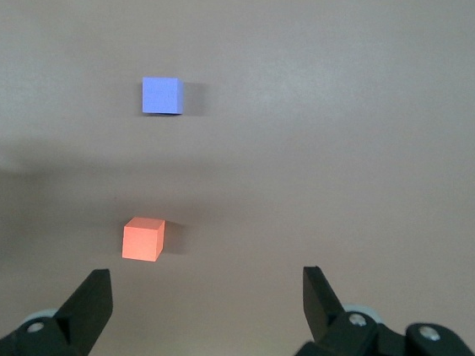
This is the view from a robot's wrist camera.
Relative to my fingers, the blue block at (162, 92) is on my left.
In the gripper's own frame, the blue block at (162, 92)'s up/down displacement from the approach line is twelve centimetres up.
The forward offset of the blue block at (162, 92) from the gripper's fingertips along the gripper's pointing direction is forty centimetres.
